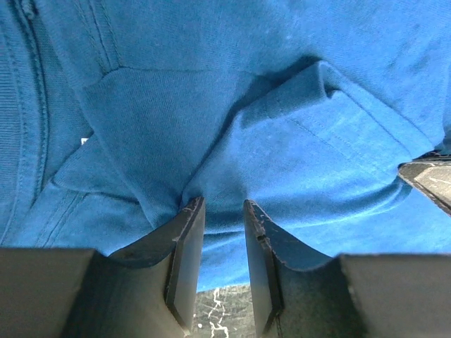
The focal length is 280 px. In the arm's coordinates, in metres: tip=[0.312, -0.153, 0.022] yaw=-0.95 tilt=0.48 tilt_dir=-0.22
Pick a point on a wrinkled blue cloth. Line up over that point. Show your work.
Wrinkled blue cloth: at (282, 141)
Going straight down, the gripper lands at: (223, 207)
Offset right in the picture ≈ 0.029 m
Offset up in the picture ≈ 0.036 m
Picture right, in the arm's axes = (cos(yaw), sin(yaw)) = (cos(-0.95), sin(-0.95)) = (0.582, -0.813)
Picture up, in the arm's axes = (-sin(yaw), cos(yaw)) = (0.813, 0.582)
Move = offset right × picture right + offset up × picture up = 0.029 × (0.582, -0.813) + 0.036 × (0.813, 0.582) = (0.046, -0.003) m
Goal = tip + move = (0.312, -0.153) + (0.046, -0.003) = (0.358, -0.156) m
Distance to move = √(0.046² + (-0.003)²) = 0.046 m
Lined up to begin with (within 0.02 m)? 0.046 ≥ 0.02, so no
